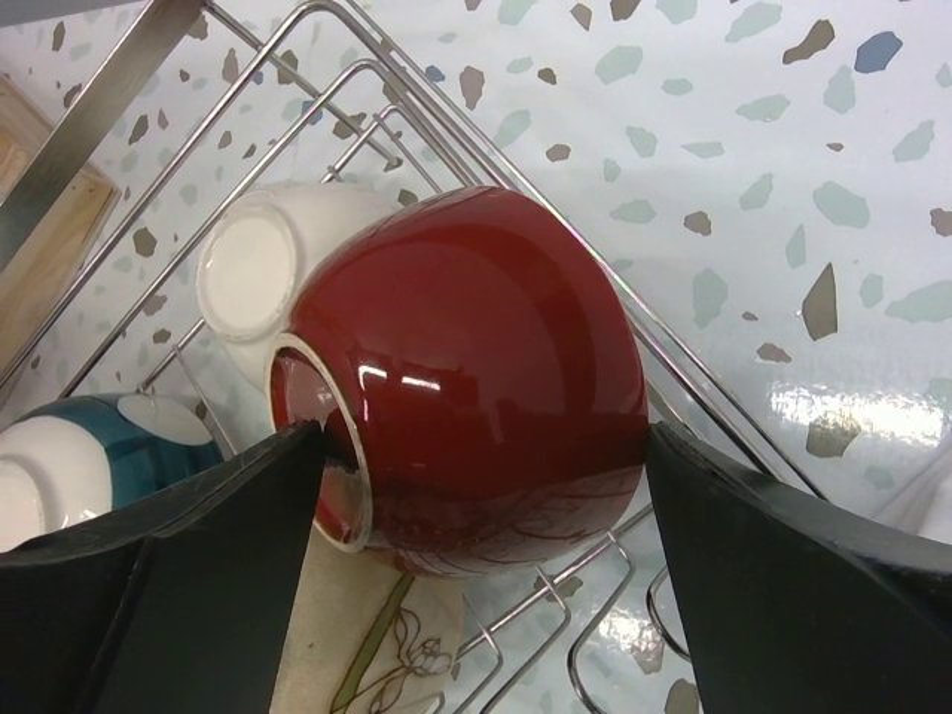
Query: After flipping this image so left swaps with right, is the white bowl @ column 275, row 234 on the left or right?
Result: Right.
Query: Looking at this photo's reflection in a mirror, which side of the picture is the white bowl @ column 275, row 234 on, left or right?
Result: Right.
